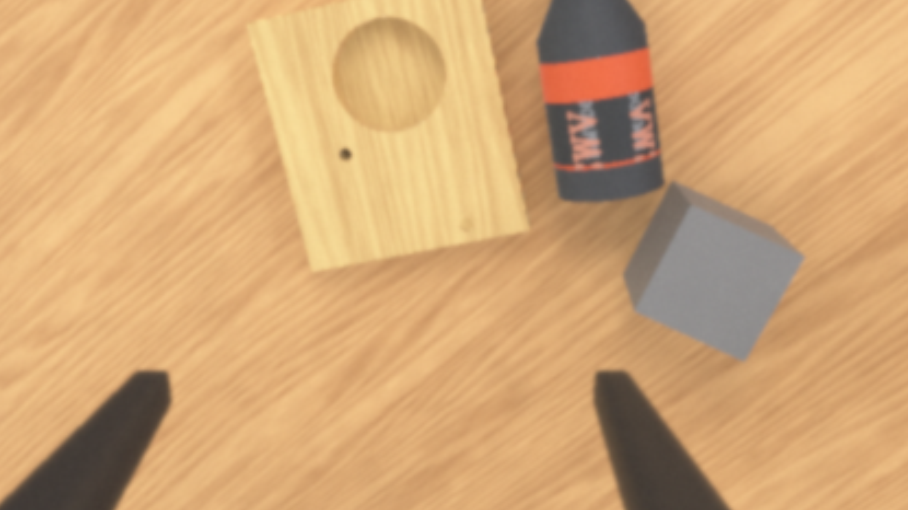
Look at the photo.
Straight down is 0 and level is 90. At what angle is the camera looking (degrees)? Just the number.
17
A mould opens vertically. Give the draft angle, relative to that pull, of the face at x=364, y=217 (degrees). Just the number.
90
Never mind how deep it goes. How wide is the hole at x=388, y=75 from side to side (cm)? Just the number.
5.4
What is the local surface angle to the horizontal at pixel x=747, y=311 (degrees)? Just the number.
0
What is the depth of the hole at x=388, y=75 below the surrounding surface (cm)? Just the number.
1.5
